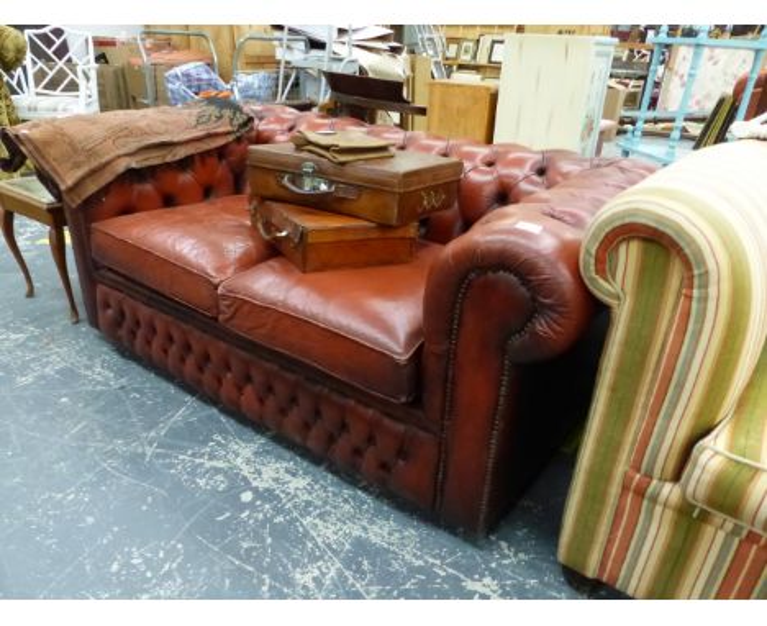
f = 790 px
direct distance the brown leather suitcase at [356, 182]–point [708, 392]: 1.05m
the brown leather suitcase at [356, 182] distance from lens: 2.10m
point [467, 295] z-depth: 1.68m
